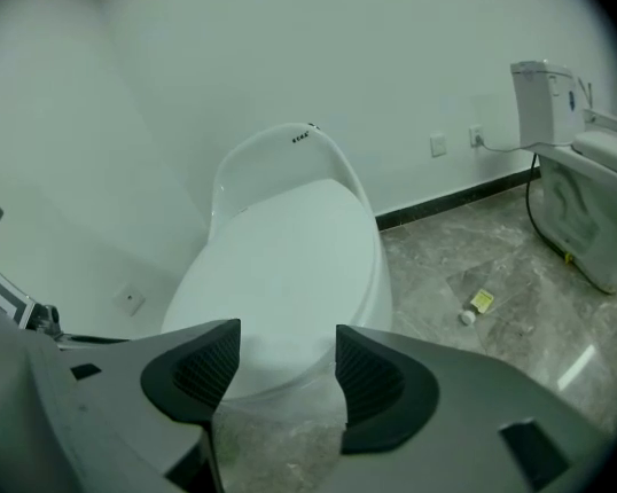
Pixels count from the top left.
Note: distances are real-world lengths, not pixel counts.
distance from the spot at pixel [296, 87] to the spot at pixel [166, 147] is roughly 69.4 centimetres
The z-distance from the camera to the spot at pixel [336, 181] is 36.7 centimetres.
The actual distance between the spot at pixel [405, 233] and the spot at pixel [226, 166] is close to 79.2 centimetres.
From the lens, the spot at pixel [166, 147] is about 63.1 centimetres away.
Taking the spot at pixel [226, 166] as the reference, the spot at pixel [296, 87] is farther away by 9.3 centimetres.
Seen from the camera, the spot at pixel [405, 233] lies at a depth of 77.6 centimetres.
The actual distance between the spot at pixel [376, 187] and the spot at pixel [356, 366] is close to 79.1 centimetres.
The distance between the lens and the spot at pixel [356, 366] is 7.3 centimetres.
